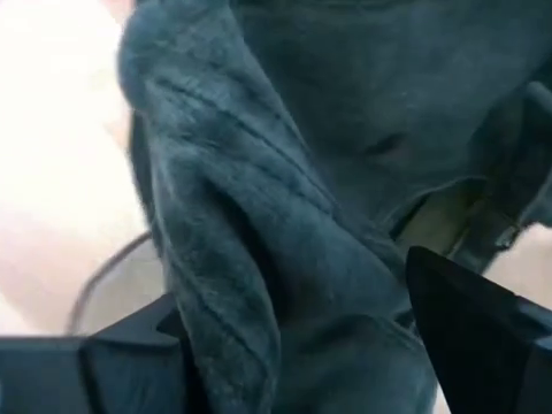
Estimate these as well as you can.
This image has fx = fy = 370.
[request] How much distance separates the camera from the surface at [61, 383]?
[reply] About 38mm from the camera.
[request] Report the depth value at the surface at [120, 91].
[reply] Around 224mm.
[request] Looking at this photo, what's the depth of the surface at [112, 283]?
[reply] Somewhere near 212mm.
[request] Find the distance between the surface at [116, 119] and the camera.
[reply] I'd estimate 222mm.
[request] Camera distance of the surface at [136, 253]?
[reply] 216mm or so.
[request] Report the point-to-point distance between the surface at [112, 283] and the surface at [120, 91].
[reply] Best guess: 112mm.
